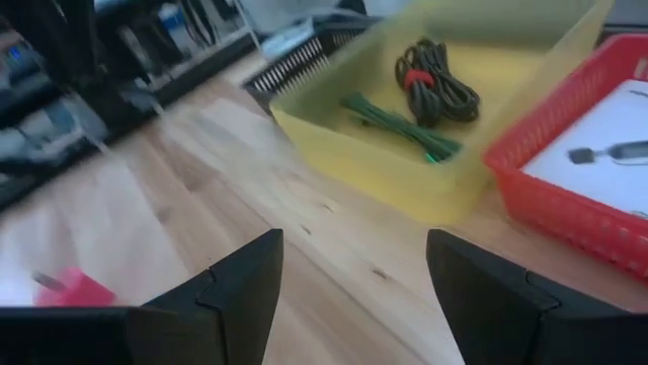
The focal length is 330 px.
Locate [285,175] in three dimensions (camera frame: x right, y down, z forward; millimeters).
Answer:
(-41, -9, 335)

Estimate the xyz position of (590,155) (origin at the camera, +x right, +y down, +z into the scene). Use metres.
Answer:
(0.155, -0.017, 0.191)

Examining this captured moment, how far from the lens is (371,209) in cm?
26.6

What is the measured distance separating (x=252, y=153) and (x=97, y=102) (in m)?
0.324

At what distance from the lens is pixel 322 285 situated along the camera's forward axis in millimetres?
232

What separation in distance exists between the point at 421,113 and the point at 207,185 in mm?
240

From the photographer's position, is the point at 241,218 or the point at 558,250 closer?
the point at 558,250

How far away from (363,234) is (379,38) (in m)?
0.229

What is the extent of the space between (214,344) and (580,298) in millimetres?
68

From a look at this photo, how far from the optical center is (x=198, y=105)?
546 mm

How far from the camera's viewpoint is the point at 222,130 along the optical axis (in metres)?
0.454

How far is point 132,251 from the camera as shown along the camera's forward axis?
0.328m

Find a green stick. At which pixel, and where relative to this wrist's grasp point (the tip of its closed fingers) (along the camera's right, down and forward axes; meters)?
(399, 128), offset (0.056, -0.069, 0.188)

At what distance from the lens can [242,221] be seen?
307 mm

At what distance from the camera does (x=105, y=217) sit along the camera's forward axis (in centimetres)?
39.1

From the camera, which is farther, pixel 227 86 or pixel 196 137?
pixel 227 86

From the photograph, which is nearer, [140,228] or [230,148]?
[140,228]

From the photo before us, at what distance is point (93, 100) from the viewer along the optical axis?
51.8cm

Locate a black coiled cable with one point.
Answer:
[435,78]
